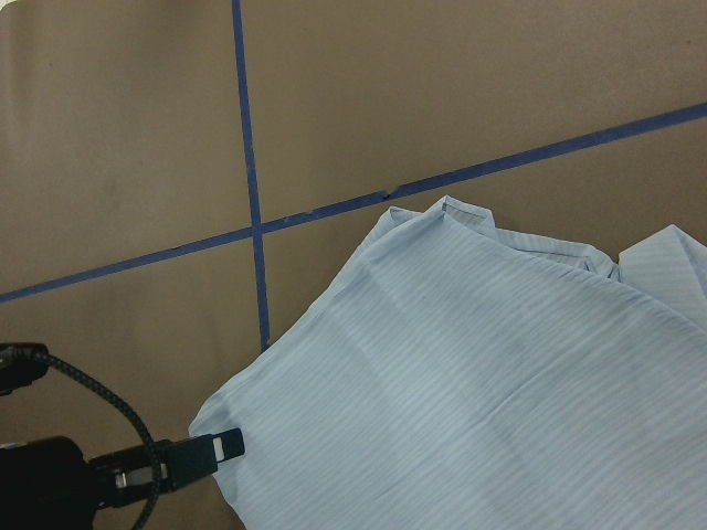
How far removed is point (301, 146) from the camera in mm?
465

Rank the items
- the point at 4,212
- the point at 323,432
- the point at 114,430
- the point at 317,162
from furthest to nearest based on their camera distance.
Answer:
the point at 4,212 → the point at 114,430 → the point at 317,162 → the point at 323,432

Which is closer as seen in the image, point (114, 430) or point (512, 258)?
point (512, 258)

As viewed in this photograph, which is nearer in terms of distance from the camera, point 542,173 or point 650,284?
point 650,284

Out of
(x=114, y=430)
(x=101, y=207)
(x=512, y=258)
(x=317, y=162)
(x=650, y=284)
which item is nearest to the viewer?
(x=650, y=284)

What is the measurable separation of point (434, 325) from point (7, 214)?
0.541 m

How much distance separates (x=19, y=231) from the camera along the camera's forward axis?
0.599 meters

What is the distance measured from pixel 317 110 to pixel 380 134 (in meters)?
0.070

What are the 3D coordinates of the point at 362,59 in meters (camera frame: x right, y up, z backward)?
(0.007, 0.183, -0.456)

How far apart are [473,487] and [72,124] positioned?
1.889ft

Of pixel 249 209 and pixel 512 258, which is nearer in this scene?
pixel 512 258

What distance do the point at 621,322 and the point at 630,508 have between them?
11.6 cm

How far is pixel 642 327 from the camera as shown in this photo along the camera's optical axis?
332 millimetres

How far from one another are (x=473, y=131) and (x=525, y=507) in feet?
0.902

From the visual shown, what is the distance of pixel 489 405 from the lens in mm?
361

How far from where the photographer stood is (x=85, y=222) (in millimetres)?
557

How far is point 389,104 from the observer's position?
17.21 inches

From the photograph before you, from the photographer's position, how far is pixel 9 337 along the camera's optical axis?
57.1cm

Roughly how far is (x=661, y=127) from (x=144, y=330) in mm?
468

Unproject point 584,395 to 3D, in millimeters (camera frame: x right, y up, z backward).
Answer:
(153, -88, -340)

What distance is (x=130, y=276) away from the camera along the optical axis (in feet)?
1.692

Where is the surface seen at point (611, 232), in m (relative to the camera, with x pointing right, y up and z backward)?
(0.177, 0.021, -0.352)

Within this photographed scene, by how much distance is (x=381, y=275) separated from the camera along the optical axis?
0.407 meters
